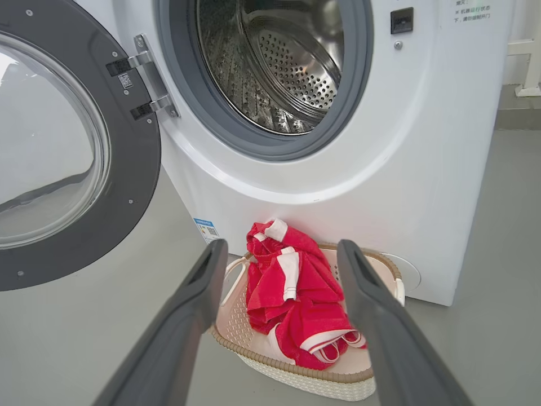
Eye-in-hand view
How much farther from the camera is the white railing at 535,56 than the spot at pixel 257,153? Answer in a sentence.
It's 313 millimetres deeper.

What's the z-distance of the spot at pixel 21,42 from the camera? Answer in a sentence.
That's 349 millimetres.

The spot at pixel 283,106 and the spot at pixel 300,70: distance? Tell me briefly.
Just about 94 millimetres.

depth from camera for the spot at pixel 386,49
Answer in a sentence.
Its depth is about 295 millimetres.

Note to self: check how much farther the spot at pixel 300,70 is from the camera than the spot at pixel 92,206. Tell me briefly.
Something like 225 millimetres.

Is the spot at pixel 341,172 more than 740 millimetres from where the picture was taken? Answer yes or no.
No

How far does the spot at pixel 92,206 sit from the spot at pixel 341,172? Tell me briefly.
~412 millimetres

